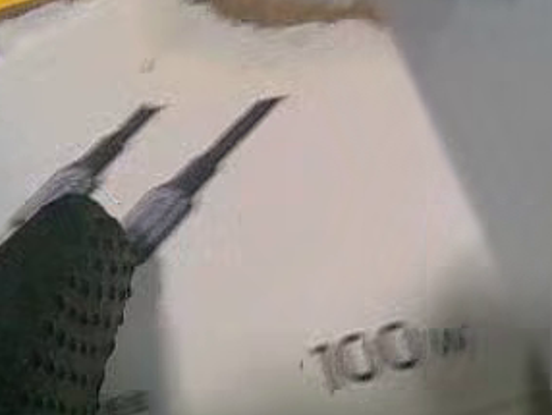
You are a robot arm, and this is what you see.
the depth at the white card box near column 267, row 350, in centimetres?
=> 10.4
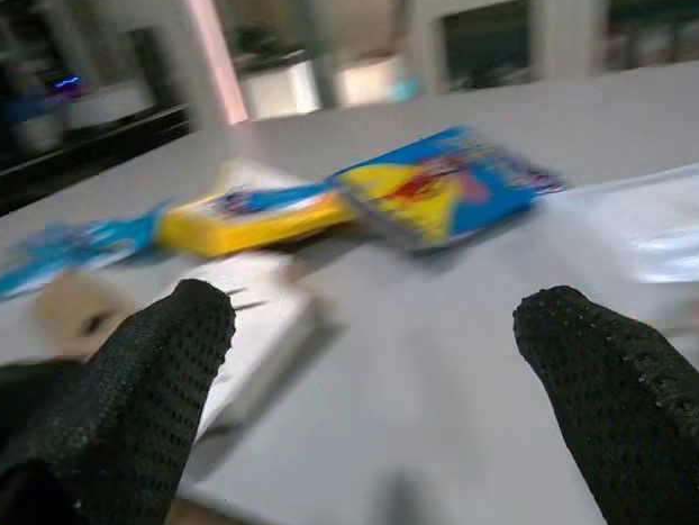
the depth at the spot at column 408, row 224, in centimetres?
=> 27.4
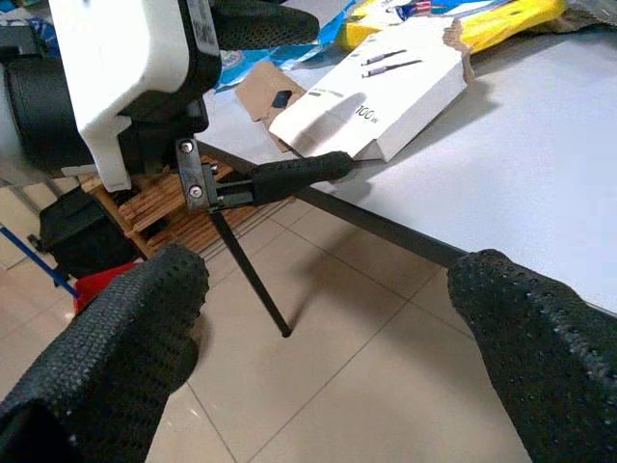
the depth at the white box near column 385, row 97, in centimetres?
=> 22.5
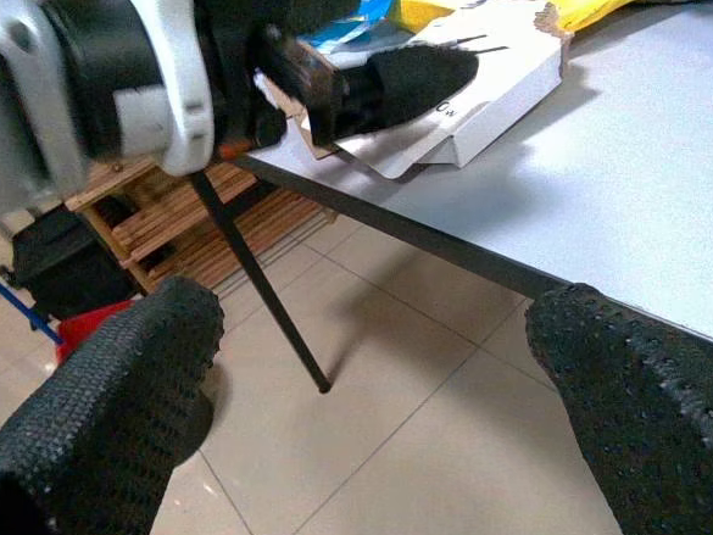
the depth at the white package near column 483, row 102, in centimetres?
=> 21.2
